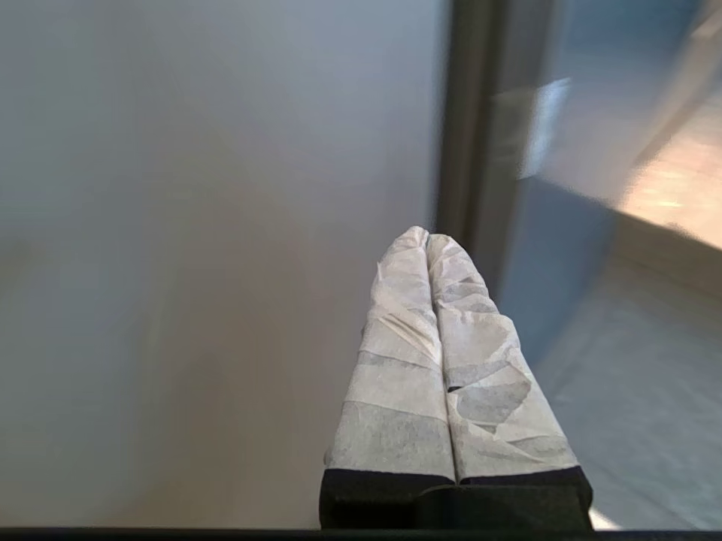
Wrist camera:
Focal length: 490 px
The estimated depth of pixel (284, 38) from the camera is 299 millimeters.
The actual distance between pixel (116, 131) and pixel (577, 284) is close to 927 millimeters.
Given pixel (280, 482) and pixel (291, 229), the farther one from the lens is pixel (280, 482).
